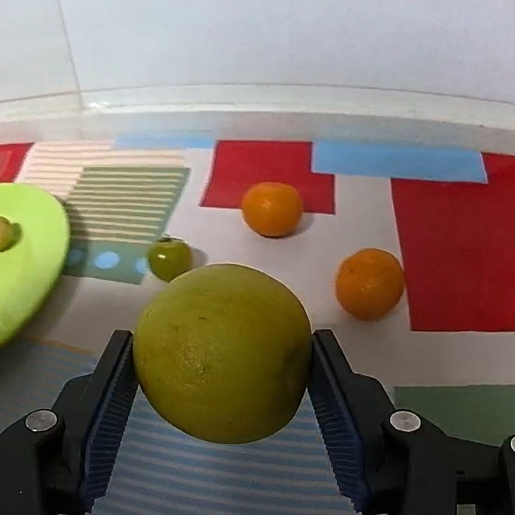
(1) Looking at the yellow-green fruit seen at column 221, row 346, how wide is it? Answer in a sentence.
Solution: Measured across, the yellow-green fruit seen at column 221, row 346 comes to 1.9 in.
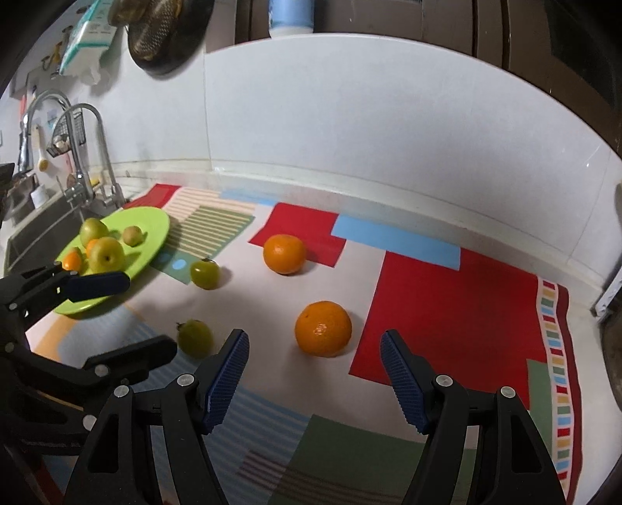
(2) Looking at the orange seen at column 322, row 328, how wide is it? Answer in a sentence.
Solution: Measured across, the orange seen at column 322, row 328 comes to 1.5 in.
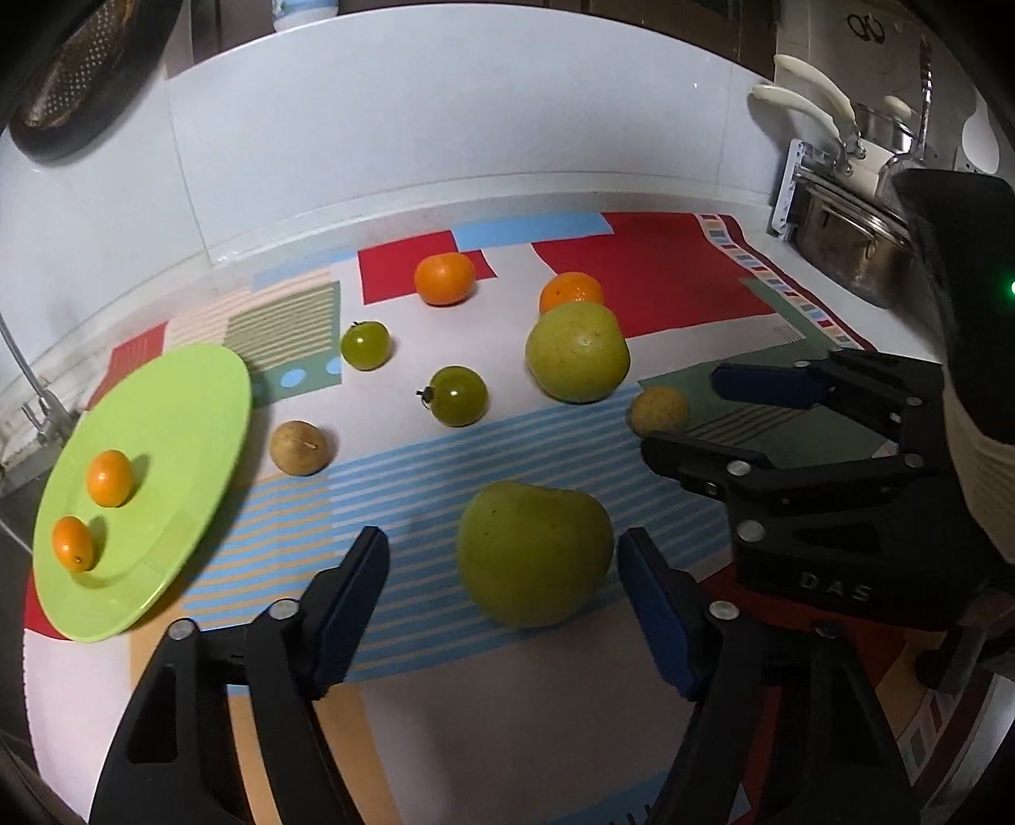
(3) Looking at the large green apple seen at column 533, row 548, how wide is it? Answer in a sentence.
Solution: Measured across, the large green apple seen at column 533, row 548 comes to 1.8 in.
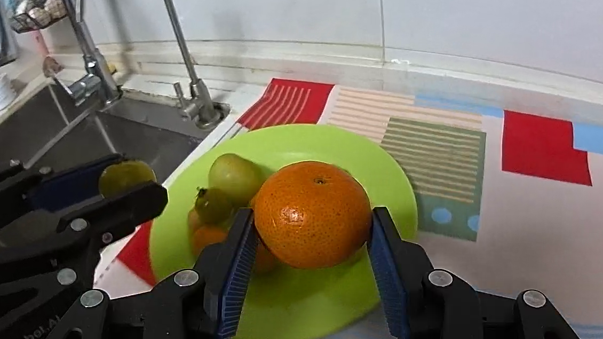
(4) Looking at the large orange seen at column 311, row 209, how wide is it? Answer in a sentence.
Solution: Measured across, the large orange seen at column 311, row 209 comes to 1.5 in.
